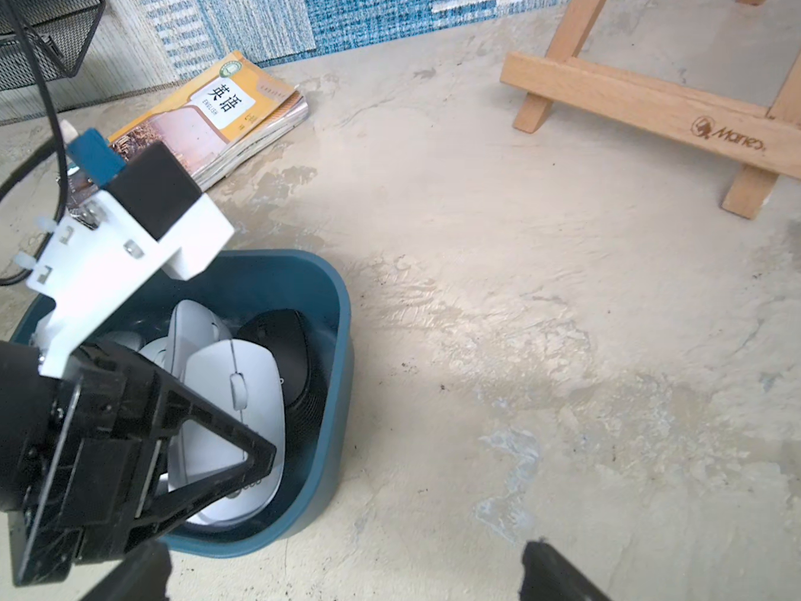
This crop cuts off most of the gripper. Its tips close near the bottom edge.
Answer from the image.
Tell me which way, left or right, the TCP should go for the white mouse seen at [230, 372]. Format: JSON
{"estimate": "left"}
Sighting down the gripper, is the dark teal-blue plastic tub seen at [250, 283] within 0.041 meters of that line? Format: JSON
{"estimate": false}
how far ahead of the gripper tips is the white mouse seen at [230, 372] along its axis
Answer in metres. Format: JSON
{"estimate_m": 0.117}
